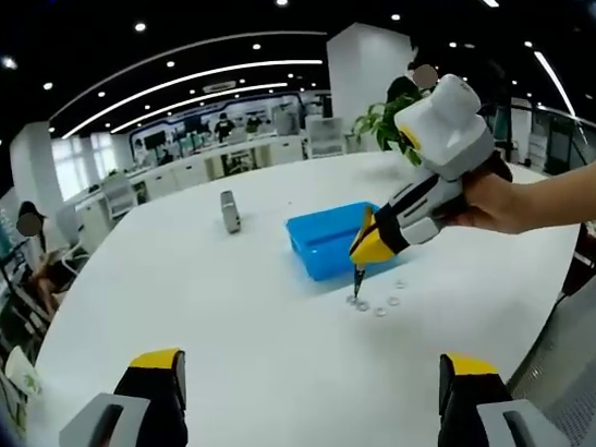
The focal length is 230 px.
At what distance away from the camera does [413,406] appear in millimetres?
137

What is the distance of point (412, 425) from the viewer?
0.393 feet

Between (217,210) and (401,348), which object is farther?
(217,210)

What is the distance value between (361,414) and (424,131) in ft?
0.792

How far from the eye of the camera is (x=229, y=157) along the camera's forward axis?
4660 mm

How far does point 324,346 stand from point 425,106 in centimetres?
24.7

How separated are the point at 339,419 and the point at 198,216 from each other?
2.047 feet

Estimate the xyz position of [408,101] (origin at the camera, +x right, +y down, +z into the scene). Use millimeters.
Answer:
(347, -406, 613)

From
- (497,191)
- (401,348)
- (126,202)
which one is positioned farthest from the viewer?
(126,202)

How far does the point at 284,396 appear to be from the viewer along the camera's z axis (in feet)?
0.564

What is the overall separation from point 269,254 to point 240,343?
18.8 cm

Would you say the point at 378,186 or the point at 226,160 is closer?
the point at 378,186

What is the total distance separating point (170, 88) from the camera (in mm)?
4015

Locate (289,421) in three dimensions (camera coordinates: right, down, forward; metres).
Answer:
(-0.012, 0.173, 0.147)

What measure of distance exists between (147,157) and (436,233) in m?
5.957

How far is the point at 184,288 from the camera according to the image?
0.342 metres

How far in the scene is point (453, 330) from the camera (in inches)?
7.82

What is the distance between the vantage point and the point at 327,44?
3044 mm

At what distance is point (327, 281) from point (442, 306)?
0.164 m

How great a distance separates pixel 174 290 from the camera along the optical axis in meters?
0.339

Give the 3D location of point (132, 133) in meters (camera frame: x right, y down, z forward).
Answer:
(-4.221, -2.359, 4.406)

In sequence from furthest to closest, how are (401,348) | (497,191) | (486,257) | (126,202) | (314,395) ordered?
(126,202) > (486,257) > (401,348) > (314,395) > (497,191)

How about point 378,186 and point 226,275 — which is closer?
point 226,275
